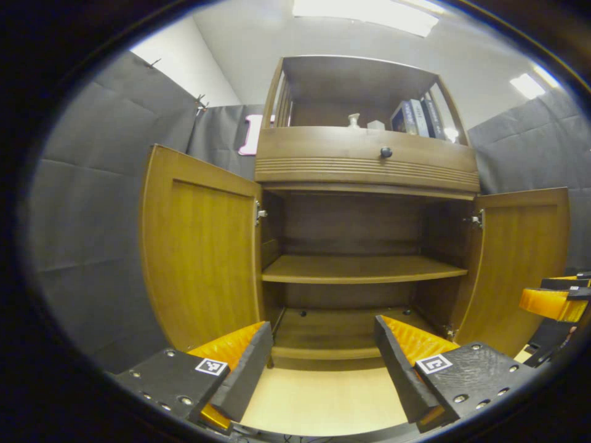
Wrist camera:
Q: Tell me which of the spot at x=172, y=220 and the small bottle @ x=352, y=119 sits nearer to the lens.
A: the spot at x=172, y=220
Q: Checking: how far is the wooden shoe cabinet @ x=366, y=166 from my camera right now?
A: 413 millimeters
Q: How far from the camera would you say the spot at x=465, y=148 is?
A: 359 millimeters
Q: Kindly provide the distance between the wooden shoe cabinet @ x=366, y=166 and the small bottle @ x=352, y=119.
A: 419 millimeters
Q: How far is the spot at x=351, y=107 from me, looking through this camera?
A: 796 millimeters
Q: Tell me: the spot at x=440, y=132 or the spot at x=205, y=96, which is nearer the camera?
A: the spot at x=440, y=132
